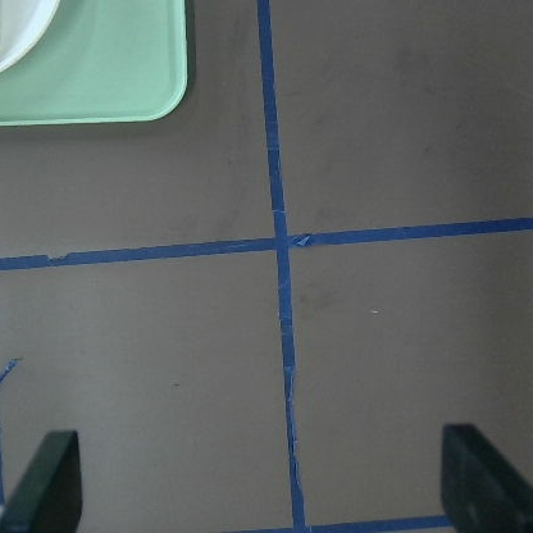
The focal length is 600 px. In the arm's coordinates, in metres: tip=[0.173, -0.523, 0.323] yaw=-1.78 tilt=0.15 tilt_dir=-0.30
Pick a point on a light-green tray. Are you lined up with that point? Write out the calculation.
Light-green tray: pixel (109, 62)
Spot straight below the gripper: (226, 318)
Offset right in the picture ≈ -0.090 m
Offset up in the picture ≈ 0.209 m
Picture right, in the arm's axes = (cos(yaw), sin(yaw)) = (cos(-1.78), sin(-1.78)) = (-0.208, -0.978)
Picture up, in the arm's axes = (-sin(yaw), cos(yaw)) = (0.978, -0.208)
Move = offset right × picture right + offset up × picture up = -0.090 × (-0.208, -0.978) + 0.209 × (0.978, -0.208) = (0.223, 0.045) m
Target = tip + move = (0.173, -0.523) + (0.223, 0.045) = (0.396, -0.478) m
Distance to move = √(0.223² + 0.045²) = 0.227 m
Lined up (within 0.02 m)? 0.227 ≥ 0.02, so no
